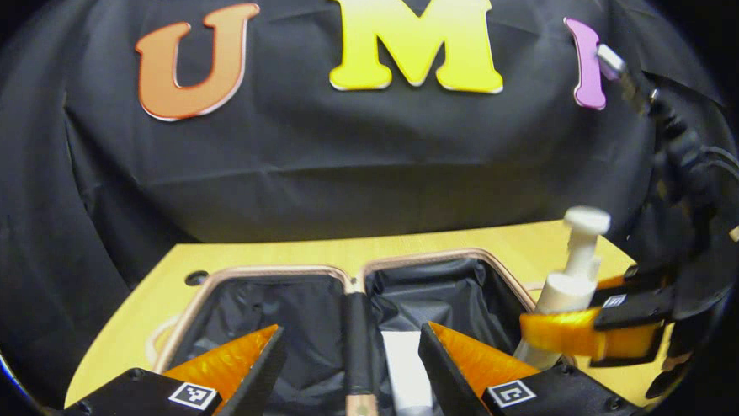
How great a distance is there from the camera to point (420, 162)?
0.50m

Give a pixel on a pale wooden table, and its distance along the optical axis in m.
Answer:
(257, 253), 0.520 m

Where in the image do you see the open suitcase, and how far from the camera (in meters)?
[342,324], 0.286 meters

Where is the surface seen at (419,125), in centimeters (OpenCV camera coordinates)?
(9.4, -17.3, 46.9)

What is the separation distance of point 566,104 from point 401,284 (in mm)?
581

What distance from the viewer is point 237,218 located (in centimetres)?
52.5

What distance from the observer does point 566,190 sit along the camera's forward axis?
0.55 meters

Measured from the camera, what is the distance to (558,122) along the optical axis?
1.537ft

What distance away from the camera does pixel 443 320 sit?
0.34 meters

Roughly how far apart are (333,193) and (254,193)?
0.16m

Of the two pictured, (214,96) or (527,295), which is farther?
(214,96)

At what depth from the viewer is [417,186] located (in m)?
0.53

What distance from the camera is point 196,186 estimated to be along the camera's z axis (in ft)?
1.57

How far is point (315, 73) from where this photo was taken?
42.0cm

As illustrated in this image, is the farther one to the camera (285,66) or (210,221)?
(210,221)

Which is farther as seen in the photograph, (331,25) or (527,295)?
(331,25)

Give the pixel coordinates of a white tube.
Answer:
(406, 380)

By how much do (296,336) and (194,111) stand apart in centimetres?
49.7

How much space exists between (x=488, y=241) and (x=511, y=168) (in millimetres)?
186

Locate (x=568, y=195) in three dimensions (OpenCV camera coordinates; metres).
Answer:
(0.518, -0.042, 0.554)
